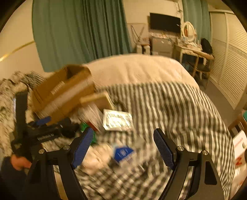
camera range to the pale mattress near (139, 69): 19.5 in
estimated depth of the blue packet near (123, 154): 8.1 in
the cardboard box near (62, 92) depth: 11.1 in
larger camera distance point (186, 63) or the silvery flat pack near (118, 120): point (186, 63)
